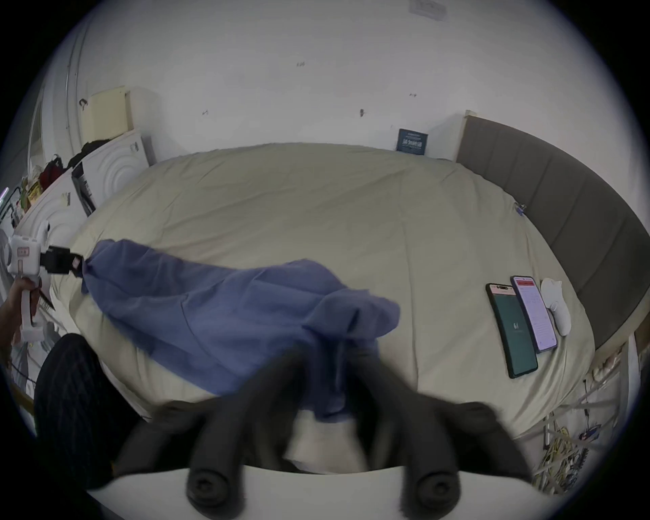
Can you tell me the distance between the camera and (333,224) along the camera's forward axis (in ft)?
1.127

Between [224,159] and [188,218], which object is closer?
[188,218]

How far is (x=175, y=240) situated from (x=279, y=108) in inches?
38.54

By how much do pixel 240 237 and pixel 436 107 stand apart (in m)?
1.191

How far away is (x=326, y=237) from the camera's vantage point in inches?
12.49

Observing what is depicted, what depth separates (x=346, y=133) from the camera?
3.051ft

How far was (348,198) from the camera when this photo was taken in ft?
1.355

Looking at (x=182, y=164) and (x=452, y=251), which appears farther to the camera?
(x=182, y=164)

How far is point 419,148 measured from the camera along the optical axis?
92.2cm

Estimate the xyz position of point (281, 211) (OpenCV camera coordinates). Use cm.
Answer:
(-8.8, -9.9, 37.4)

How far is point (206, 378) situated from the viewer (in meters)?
0.162

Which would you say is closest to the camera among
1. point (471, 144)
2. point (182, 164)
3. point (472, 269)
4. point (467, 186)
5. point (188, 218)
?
point (472, 269)

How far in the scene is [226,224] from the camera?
34.5 centimetres

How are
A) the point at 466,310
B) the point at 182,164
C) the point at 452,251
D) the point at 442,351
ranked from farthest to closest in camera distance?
the point at 182,164
the point at 452,251
the point at 466,310
the point at 442,351

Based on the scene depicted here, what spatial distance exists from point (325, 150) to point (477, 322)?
82.5 cm

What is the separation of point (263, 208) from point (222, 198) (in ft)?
0.460

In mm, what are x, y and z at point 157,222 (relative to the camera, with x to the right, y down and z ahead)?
(-427, -97, 362)

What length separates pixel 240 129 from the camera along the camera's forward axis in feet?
3.053

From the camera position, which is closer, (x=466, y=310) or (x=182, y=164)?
(x=466, y=310)

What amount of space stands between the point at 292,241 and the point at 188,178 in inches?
23.35

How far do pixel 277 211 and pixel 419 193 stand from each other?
358 millimetres

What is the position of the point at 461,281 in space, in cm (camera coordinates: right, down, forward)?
(21.9, 3.4, 25.7)

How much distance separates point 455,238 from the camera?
32.7 centimetres
